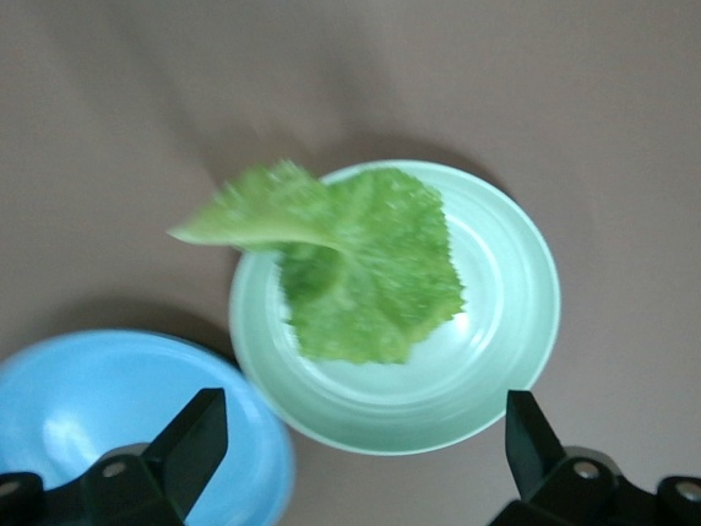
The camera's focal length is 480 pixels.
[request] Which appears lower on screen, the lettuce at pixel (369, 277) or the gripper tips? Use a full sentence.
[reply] The gripper tips are lower in the image.
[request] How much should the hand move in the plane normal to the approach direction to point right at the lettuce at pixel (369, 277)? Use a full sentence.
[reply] To center the lettuce at pixel (369, 277) on the tool axis, the gripper moves 0.6 cm to the left and 2.7 cm up.
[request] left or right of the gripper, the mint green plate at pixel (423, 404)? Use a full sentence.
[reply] Measured against the claw, the mint green plate at pixel (423, 404) lies right.
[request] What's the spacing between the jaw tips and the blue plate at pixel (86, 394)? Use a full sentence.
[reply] From the end effector fingertips to the blue plate at pixel (86, 394) it is 24.4 cm.
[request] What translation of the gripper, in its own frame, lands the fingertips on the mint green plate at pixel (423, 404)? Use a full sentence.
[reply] The hand-frame displacement from the fingertips to the mint green plate at pixel (423, 404) is 2.9 cm to the right, 6.5 cm down and 15.4 cm forward.
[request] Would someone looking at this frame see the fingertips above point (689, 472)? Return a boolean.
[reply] True.
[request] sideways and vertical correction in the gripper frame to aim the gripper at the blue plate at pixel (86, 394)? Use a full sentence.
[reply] The in-plane displacement from the gripper axis to the blue plate at pixel (86, 394) amounts to 19.3 cm to the left and 5.3 cm down.
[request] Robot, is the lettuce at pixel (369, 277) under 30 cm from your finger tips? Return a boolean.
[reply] True
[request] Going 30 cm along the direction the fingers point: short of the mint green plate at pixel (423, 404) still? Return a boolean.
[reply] False
